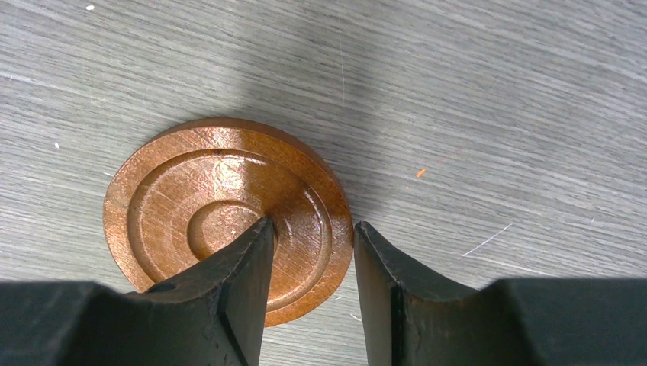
Question: How far back from the lens is pixel (577, 272)?
Answer: Close to 17.6cm.

Question: please estimate depth for pixel (120, 77)
Answer: It's roughly 12.3cm from the lens.

Question: Which one's nearer, pixel (508, 245) or pixel (266, 174)?
Answer: Should be pixel (266, 174).

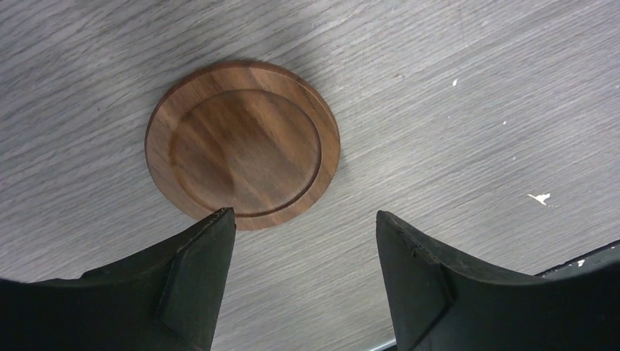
Question: How far back from the lens is pixel (405, 87)?
Answer: Close to 15.3cm.

Question: please estimate depth for pixel (397, 39)
Answer: It's roughly 13.9cm from the lens.

Question: Which one's nearer, pixel (146, 64) or pixel (560, 250)?
Answer: Should be pixel (146, 64).

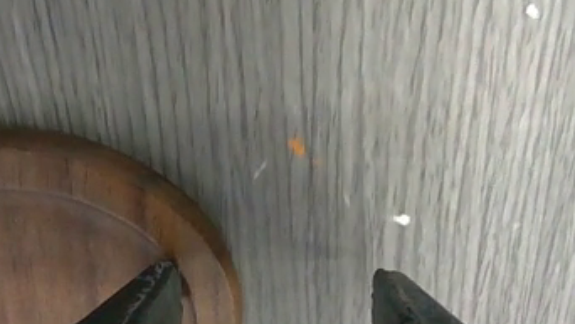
Question: How far back from the lens is pixel (39, 173)?
Answer: Close to 13.5cm.

Question: please estimate depth for pixel (179, 99)
Answer: It's roughly 13.7cm from the lens.

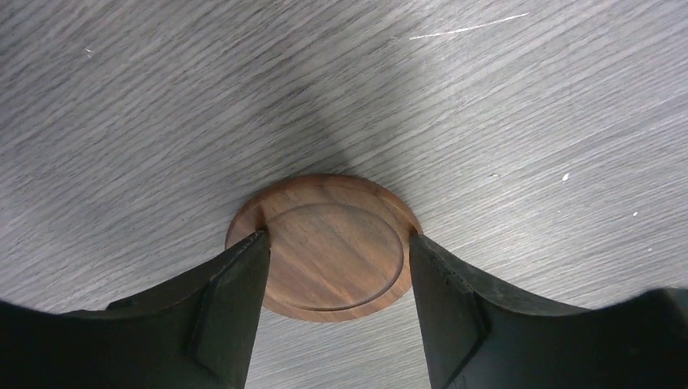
Question: How far back from the lens is pixel (448, 151)?
Answer: Close to 13.6cm.

Question: please estimate depth for pixel (187, 175)
Answer: It's roughly 13.8cm from the lens.

